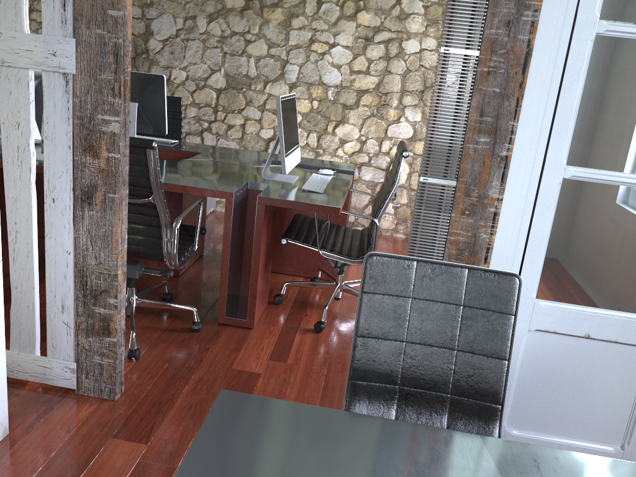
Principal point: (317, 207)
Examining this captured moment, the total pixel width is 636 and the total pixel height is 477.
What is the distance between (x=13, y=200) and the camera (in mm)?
2077

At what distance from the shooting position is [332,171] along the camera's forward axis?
11.4 feet

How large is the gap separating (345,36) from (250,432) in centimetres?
389

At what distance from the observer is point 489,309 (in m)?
1.49

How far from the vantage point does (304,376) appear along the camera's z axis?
8.39 feet

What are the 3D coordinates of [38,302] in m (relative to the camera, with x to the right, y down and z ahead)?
(-1.11, 0.37, 2.18)

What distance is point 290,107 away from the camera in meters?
3.14

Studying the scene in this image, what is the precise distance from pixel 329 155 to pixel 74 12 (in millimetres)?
3062

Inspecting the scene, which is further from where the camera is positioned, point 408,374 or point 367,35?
point 367,35

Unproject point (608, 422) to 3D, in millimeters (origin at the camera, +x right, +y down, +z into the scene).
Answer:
(1003, 739, 1895)

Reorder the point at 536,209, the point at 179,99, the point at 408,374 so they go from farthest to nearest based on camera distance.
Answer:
1. the point at 179,99
2. the point at 536,209
3. the point at 408,374

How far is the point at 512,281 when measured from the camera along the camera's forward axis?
1.48 m

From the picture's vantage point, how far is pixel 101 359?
7.18 ft

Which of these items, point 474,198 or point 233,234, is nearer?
point 474,198

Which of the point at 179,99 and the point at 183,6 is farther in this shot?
the point at 183,6

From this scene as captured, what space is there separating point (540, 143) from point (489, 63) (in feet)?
0.96

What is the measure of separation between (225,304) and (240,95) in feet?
7.76

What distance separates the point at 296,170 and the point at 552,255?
197 cm

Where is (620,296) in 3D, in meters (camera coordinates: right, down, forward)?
(0.98, 0.29, 1.78)

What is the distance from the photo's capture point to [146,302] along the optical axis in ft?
9.10

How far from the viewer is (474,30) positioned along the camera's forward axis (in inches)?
64.1

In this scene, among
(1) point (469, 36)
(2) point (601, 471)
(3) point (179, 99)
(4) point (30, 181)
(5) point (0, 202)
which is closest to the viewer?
(2) point (601, 471)

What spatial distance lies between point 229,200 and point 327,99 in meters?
2.16
